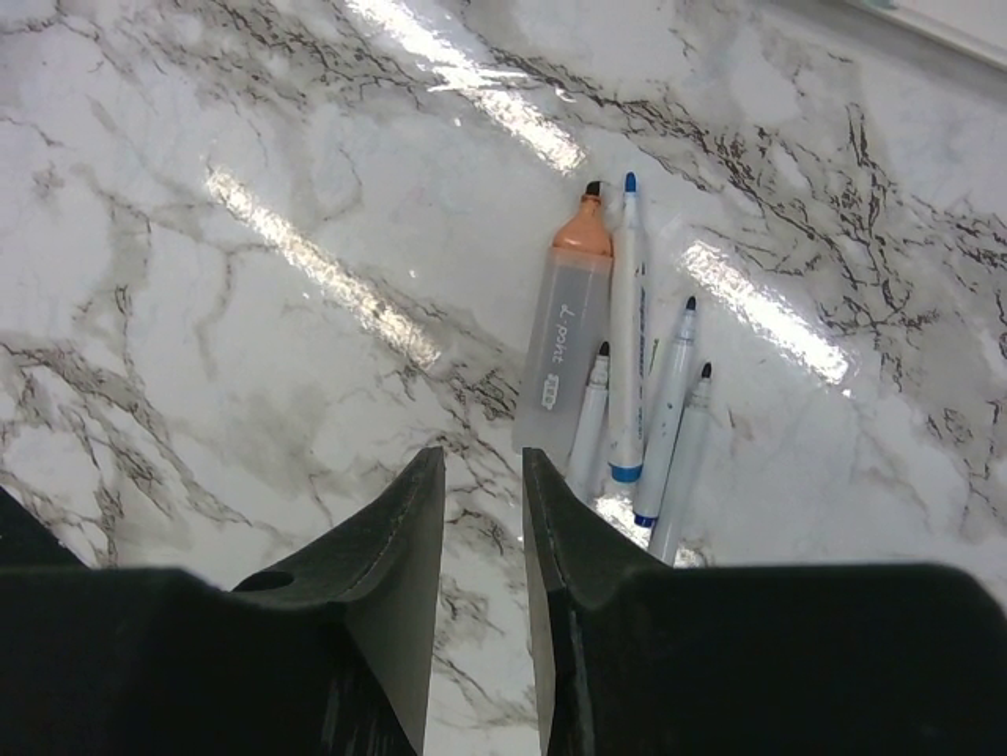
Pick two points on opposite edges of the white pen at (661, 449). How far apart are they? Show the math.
True span ≈ 8.2 cm
Opposite edges: (650, 526), (683, 312)
Span in the image = √((683 − 650)² + (526 − 312)²) = 217 px
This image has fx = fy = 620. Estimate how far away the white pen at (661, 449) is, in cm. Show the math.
Depth = focal length × true span / span in the image = 620 × 8.2 / 217 = 23.4 cm
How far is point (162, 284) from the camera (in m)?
0.267
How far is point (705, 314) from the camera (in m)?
0.225
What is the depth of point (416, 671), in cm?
10.5
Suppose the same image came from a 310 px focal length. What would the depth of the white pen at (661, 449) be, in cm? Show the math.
Depth = focal length × true span / span in the image = 310 × 8.2 / 217 = 11.7 cm
